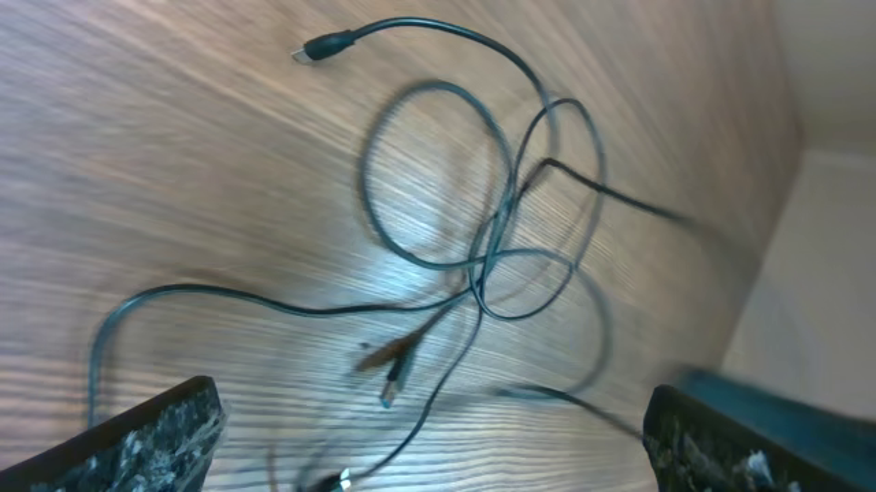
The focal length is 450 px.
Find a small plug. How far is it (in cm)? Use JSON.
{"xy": [323, 47], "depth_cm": 20.0}
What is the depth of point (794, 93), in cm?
64.0
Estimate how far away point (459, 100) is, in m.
0.259
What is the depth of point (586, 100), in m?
0.337
